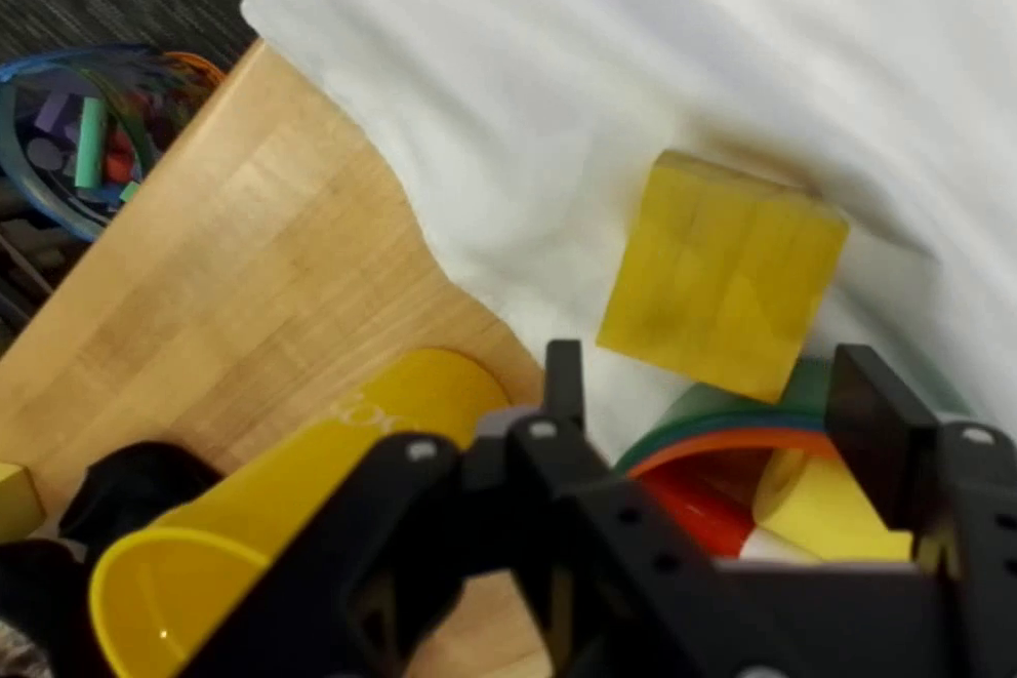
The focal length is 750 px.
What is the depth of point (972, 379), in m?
0.22
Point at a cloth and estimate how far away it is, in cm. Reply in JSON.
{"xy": [983, 81], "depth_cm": 19.9}
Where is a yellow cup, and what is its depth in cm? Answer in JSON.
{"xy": [181, 568], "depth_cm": 21.6}
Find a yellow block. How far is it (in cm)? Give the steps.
Position in the image: (733, 248)
Endpoints: (627, 246), (817, 308)
Span in pixels = √((817 − 627)² + (308 − 246)²) = 200 px
True span ≈ 4.9 cm
Depth = focal length × true span ÷ span in pixels = 750 × 4.9 ÷ 200 = 18.4 cm
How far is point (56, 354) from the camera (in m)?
0.35
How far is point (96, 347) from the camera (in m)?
0.34
